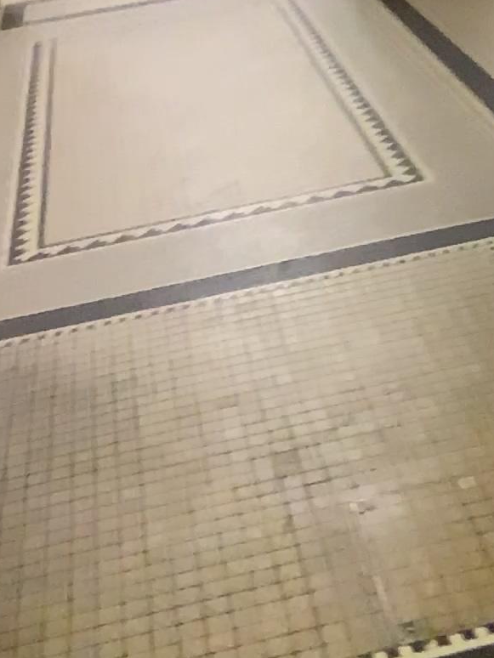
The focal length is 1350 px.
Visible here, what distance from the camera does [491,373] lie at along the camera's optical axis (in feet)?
9.34

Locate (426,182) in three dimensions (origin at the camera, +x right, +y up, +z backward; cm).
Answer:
(52, 42, -387)

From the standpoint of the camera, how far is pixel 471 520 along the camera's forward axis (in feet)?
7.88

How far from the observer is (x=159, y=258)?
3.68m

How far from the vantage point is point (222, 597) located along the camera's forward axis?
2.34 m

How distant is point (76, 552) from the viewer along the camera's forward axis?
2.53m

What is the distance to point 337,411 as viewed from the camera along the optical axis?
2.81m

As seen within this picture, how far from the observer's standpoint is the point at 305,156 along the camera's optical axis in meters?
4.20

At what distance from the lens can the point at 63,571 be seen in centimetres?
249

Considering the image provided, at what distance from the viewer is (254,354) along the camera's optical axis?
3.10m
